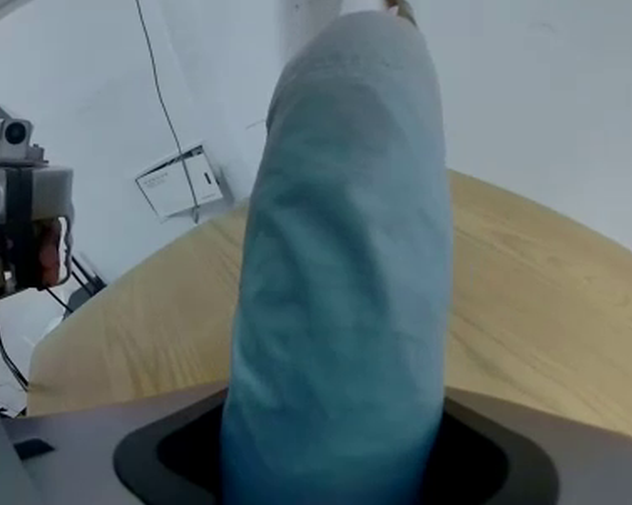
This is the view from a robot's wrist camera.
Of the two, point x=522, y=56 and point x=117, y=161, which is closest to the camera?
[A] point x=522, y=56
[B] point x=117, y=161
A

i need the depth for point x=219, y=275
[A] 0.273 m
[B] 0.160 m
A

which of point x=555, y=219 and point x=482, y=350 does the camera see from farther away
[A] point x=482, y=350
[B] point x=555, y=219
B

